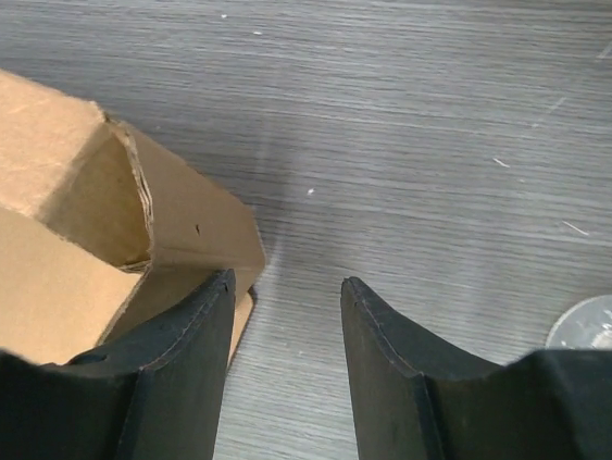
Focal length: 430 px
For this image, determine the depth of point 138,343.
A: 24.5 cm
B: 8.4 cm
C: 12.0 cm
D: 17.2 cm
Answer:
B
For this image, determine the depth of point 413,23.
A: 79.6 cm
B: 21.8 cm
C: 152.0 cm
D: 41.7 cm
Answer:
B
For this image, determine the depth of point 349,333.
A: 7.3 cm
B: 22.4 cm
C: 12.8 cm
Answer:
C
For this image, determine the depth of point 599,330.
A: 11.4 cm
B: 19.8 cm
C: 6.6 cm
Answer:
B
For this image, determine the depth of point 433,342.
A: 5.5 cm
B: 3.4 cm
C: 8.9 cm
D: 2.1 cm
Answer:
C
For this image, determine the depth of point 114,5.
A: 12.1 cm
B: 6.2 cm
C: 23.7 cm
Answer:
C
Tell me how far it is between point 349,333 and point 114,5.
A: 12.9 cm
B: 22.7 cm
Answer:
B
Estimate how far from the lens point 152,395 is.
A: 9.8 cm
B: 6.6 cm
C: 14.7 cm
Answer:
B
